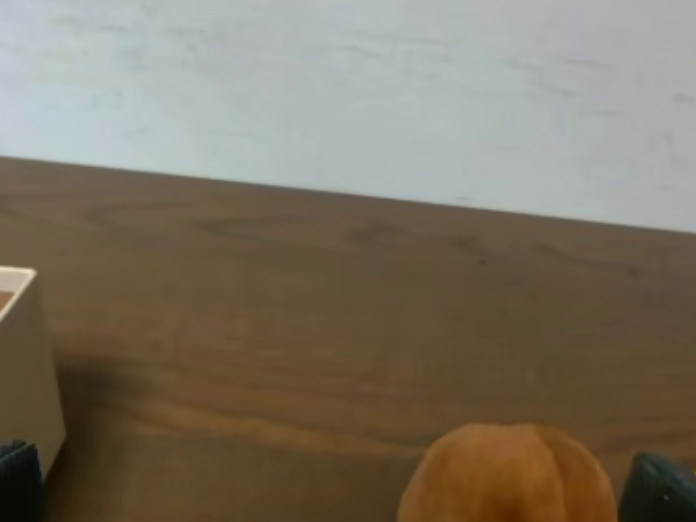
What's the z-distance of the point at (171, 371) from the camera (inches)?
About 14.1 inches.
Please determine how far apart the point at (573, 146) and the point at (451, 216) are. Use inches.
The distance is about 5.1 inches.
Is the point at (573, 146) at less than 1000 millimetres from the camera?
yes
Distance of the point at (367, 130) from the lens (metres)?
0.585 metres.
